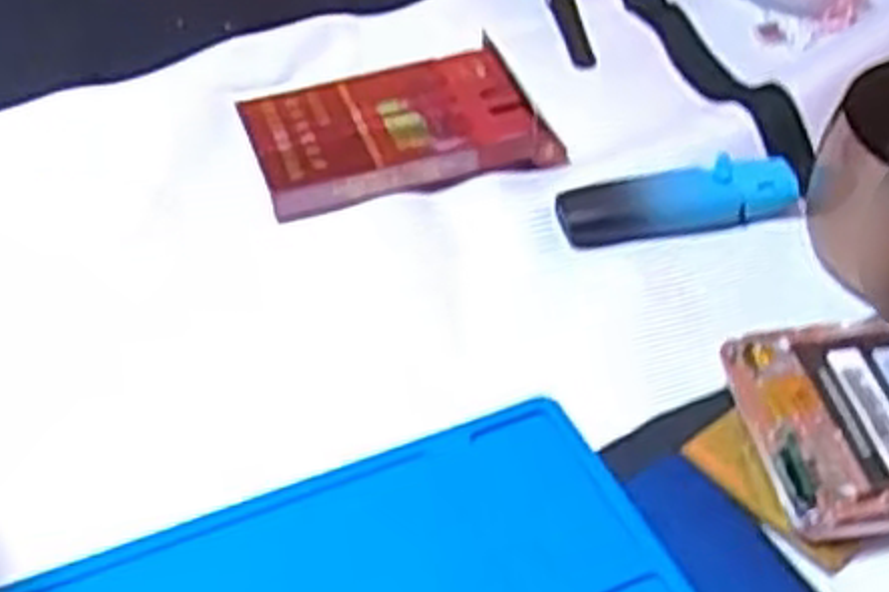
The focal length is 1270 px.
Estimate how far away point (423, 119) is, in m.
0.444
